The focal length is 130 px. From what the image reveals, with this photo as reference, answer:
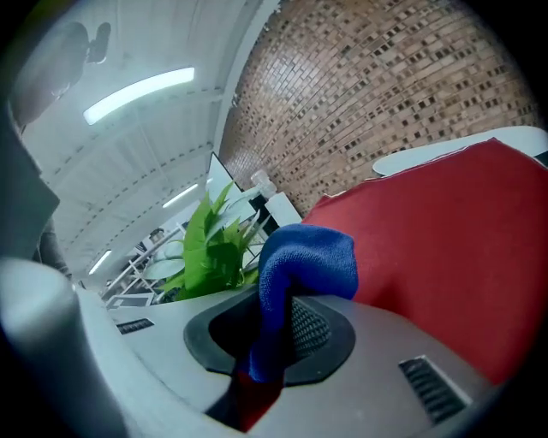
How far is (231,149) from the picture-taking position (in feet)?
8.882

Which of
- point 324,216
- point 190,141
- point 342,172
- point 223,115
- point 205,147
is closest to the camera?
point 324,216

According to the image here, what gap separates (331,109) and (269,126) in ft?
3.122

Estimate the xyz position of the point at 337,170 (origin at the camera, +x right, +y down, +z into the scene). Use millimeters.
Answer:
(793, -587, 1365)

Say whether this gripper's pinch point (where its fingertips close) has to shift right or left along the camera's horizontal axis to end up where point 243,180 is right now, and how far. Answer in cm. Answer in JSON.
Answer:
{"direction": "left", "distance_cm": 68.5}

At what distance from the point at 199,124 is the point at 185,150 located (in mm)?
909

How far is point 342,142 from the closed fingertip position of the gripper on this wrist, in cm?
154.6

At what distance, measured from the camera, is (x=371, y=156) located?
3.279ft

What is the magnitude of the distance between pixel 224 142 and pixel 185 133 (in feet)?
3.215

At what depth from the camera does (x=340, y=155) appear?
4.046ft

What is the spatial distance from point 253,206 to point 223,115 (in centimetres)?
220.3

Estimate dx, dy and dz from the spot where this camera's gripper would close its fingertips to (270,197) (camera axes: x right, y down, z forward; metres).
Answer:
(0.002, -0.466, 2.162)

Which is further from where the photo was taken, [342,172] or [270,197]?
[270,197]

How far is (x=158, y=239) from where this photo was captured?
3.790 m

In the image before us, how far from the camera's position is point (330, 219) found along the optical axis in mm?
378

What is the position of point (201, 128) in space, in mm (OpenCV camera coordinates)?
(-1706, -2281, 2588)

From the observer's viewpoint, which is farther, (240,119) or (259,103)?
(240,119)

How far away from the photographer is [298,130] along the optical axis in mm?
1394

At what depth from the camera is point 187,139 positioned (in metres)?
2.602

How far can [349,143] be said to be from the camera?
1.079m

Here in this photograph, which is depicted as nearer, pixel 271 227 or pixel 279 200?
pixel 279 200

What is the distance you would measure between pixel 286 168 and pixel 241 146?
1200 millimetres

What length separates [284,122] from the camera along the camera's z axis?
1447 millimetres

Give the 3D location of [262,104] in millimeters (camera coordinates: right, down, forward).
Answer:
(-113, -1642, 1468)

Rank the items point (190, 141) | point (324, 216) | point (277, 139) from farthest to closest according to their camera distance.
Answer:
point (190, 141) → point (277, 139) → point (324, 216)

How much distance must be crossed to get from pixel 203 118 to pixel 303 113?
8.126ft
